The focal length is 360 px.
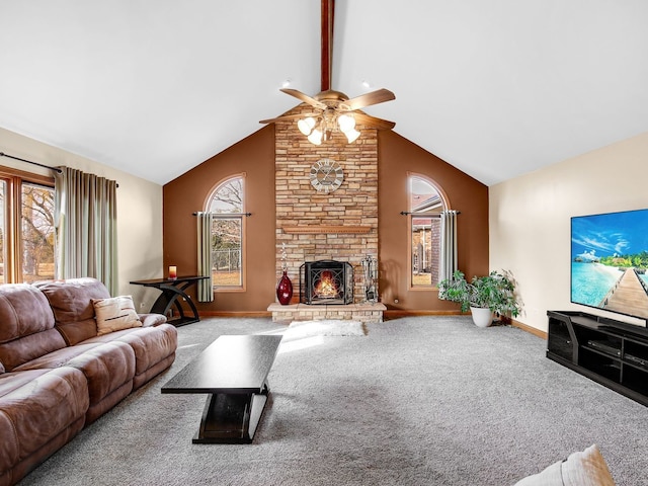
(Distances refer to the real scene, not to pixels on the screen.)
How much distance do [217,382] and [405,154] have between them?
4945mm

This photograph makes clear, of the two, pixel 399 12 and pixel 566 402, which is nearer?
pixel 566 402

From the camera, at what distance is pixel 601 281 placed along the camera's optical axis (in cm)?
340

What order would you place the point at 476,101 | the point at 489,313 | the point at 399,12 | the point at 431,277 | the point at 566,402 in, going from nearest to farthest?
the point at 566,402, the point at 399,12, the point at 476,101, the point at 489,313, the point at 431,277

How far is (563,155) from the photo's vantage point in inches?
162

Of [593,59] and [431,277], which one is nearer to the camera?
[593,59]

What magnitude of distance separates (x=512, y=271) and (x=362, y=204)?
2.48 m

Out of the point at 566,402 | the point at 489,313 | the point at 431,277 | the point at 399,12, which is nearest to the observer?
the point at 566,402

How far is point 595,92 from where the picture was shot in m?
3.03

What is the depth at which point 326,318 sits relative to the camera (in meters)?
5.51

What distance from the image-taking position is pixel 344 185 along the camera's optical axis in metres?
5.98

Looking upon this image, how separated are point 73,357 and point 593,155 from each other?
5.03 m

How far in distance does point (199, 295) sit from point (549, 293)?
4.96 m

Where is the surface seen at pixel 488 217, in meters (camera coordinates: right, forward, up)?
(2.77, 6.05, 0.43)

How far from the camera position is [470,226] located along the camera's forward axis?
6.03 metres

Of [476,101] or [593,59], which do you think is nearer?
[593,59]

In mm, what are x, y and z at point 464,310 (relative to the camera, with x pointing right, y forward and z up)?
(2125, 5449, -1020)

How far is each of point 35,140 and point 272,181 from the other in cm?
317

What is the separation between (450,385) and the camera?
10.0 feet

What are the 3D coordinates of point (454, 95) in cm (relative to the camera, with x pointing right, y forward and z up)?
(147, 407, 167)

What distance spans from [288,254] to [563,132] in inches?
158

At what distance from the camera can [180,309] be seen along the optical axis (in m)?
5.50

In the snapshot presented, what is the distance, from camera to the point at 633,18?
7.60ft
